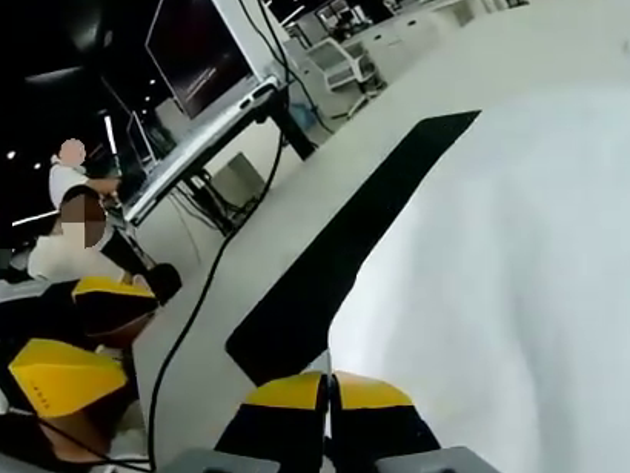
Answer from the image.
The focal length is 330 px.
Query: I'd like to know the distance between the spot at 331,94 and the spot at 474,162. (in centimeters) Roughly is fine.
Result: ~318 centimeters
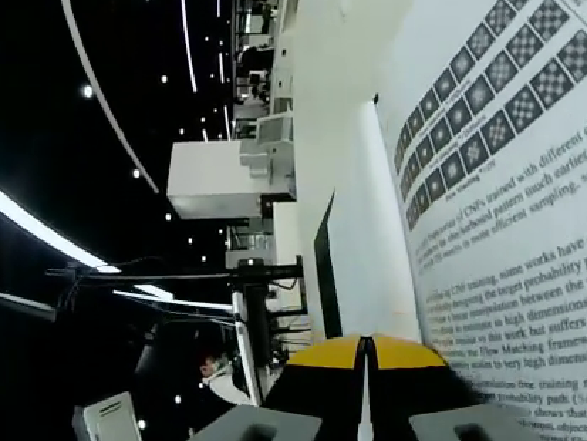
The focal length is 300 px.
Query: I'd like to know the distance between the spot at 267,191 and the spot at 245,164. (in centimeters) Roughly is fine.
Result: ~53 centimeters
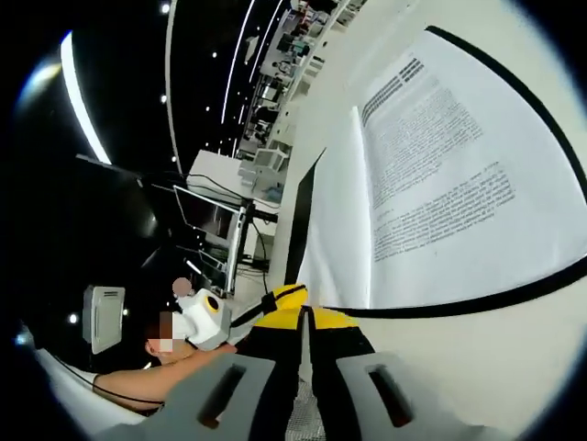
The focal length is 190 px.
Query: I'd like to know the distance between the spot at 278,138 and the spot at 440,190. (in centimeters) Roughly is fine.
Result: ~295 centimeters
